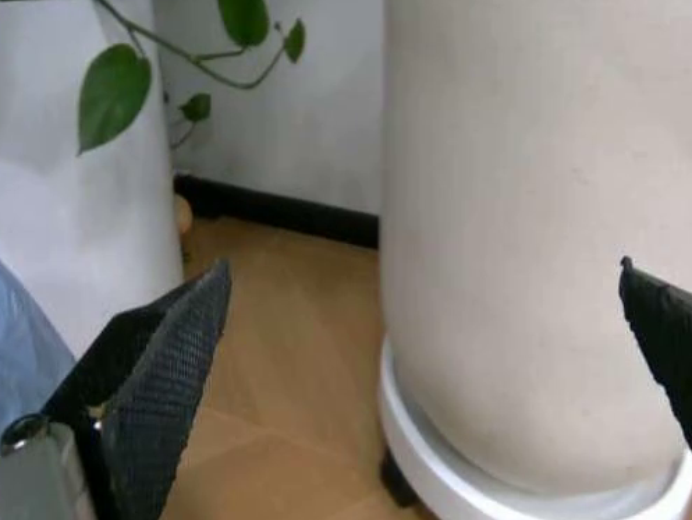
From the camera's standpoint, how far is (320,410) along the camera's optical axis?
0.659 m

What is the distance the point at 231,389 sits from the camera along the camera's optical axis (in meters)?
0.697

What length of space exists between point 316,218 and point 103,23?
50.7 cm

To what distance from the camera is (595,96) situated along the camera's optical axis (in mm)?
264

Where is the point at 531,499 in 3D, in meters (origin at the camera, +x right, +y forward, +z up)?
(0.177, 0.411, -0.171)

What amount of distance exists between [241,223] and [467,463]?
747 millimetres

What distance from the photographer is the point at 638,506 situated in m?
0.418

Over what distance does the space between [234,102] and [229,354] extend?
0.443 m

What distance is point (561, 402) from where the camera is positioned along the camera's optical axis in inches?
13.62

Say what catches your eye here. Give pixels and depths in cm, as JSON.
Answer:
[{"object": "large pot", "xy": [561, 212], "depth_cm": 29.5}]

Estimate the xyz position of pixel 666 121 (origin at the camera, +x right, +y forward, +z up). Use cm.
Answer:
(19.3, 25.6, 6.2)

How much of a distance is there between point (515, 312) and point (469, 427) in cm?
11.3

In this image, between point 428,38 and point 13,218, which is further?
point 13,218

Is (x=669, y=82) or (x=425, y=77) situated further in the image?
(x=425, y=77)

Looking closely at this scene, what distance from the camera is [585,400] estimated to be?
1.116 feet

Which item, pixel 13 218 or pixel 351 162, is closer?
pixel 13 218

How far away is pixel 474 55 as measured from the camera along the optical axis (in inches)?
12.03

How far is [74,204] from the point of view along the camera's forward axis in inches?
23.61
